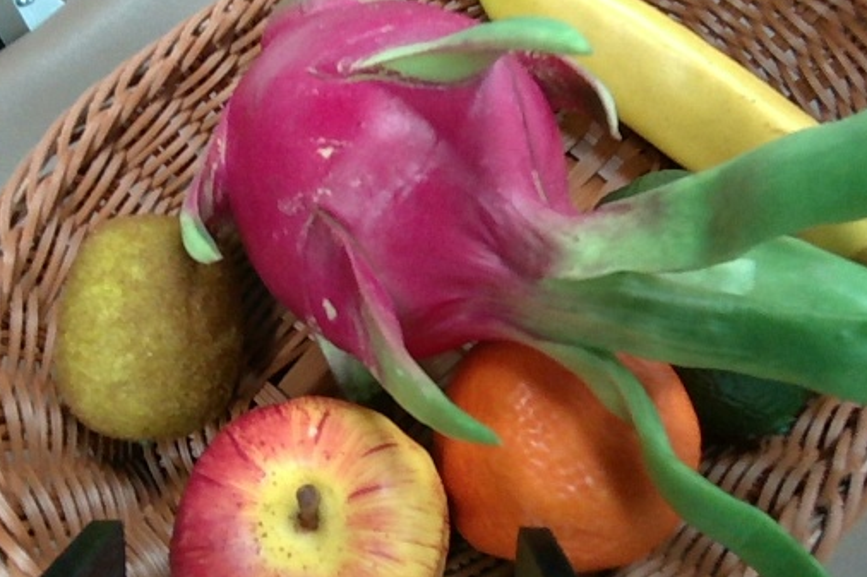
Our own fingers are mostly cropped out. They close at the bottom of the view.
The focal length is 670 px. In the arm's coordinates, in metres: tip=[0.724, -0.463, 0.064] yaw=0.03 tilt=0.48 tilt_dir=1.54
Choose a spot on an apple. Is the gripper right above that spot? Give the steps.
Apple: pixel (310, 533)
Spot straight below the gripper: (321, 564)
Error right in the picture ≈ -0.003 m
Error up in the picture ≈ 0.007 m
Picture right, in the arm's axes = (cos(yaw), sin(yaw)) = (cos(0.03), sin(0.03)) = (1.000, 0.030)
Picture up, in the arm's axes = (-sin(yaw), cos(yaw)) = (-0.030, 1.000)
Move = error right × picture right + error up × picture up = -0.003 × (1.000, 0.030) + 0.007 × (-0.030, 1.000) = (-0.003, 0.007) m
Goal = tip + move = (0.724, -0.463) + (-0.003, 0.007) = (0.721, -0.456) m
Length of the move = √((-0.003)² + 0.007²) = 0.008 m
Lined up (within 0.02 m)? 0.008 < 0.02, so yes
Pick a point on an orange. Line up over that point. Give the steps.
Orange: pixel (566, 473)
Spot straight below the gripper: (321, 564)
Error right in the picture ≈ 0.060 m
Error up in the picture ≈ 0.019 m
Picture right, in the arm's axes = (cos(yaw), sin(yaw)) = (cos(0.03), sin(0.03)) = (1.000, 0.030)
Picture up, in the arm's axes = (-sin(yaw), cos(yaw)) = (-0.030, 1.000)
Move = error right × picture right + error up × picture up = 0.060 × (1.000, 0.030) + 0.019 × (-0.030, 1.000) = (0.059, 0.021) m
Goal = tip + move = (0.724, -0.463) + (0.059, 0.021) = (0.783, -0.442) m
Length of the move = √(0.059² + 0.021²) = 0.063 m
Lined up to begin with (within 0.02 m)? 0.063 ≥ 0.02, so no
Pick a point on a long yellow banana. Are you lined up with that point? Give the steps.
Long yellow banana: pixel (691, 100)
Spot straight below the gripper: (321, 564)
Error right in the picture ≈ 0.129 m
Error up in the picture ≈ 0.152 m
Picture right, in the arm's axes = (cos(yaw), sin(yaw)) = (cos(0.03), sin(0.03)) = (1.000, 0.030)
Picture up, in the arm's axes = (-sin(yaw), cos(yaw)) = (-0.030, 1.000)
Move = error right × picture right + error up × picture up = 0.129 × (1.000, 0.030) + 0.152 × (-0.030, 1.000) = (0.124, 0.156) m
Goal = tip + move = (0.724, -0.463) + (0.124, 0.156) = (0.848, -0.307) m
Length of the move = √(0.124² + 0.156²) = 0.199 m
Lined up (within 0.02 m)? 0.199 ≥ 0.02, so no
